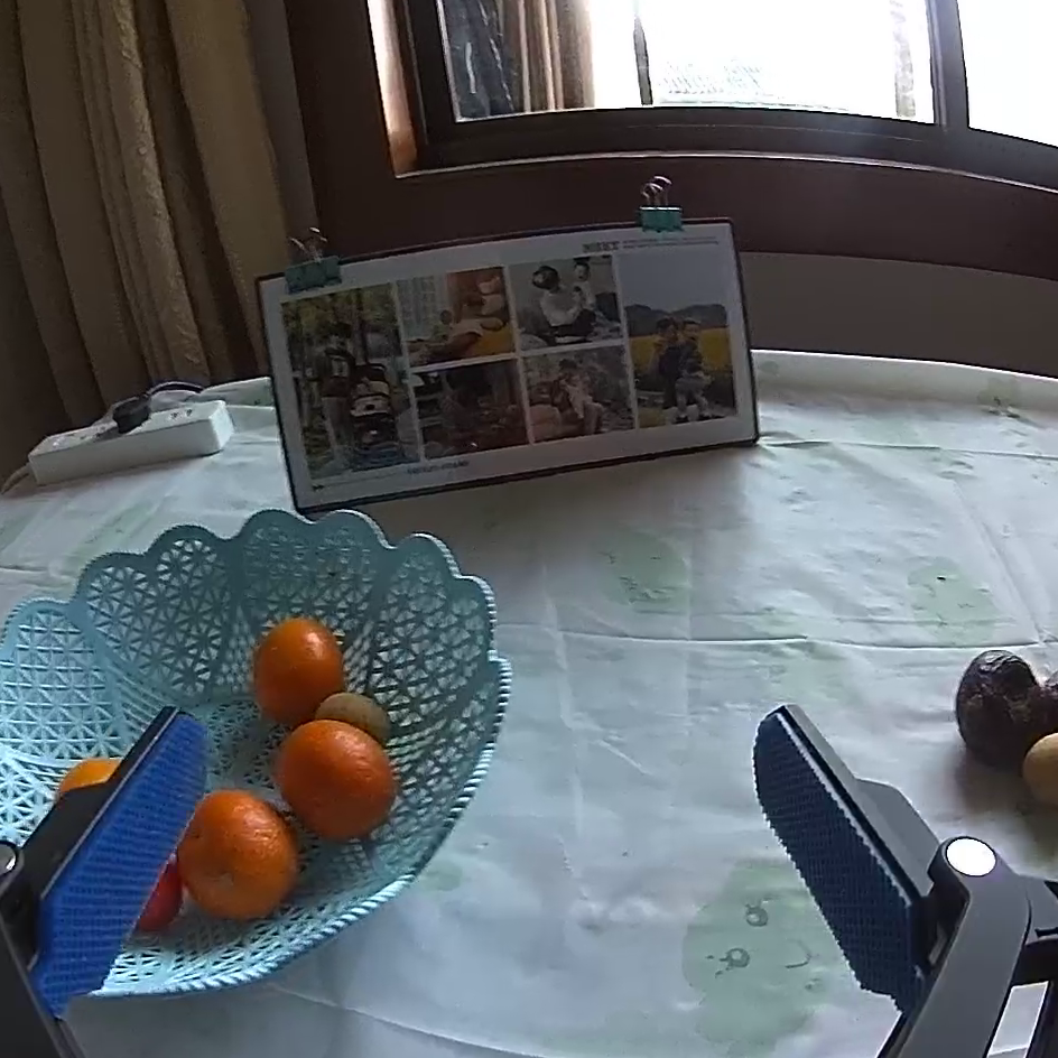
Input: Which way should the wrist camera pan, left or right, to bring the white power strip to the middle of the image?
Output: Left.
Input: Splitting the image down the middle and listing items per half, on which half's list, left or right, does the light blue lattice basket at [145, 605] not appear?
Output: Right.
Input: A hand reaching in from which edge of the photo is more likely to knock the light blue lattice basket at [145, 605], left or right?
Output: Left.
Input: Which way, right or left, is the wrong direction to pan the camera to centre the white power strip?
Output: Right.
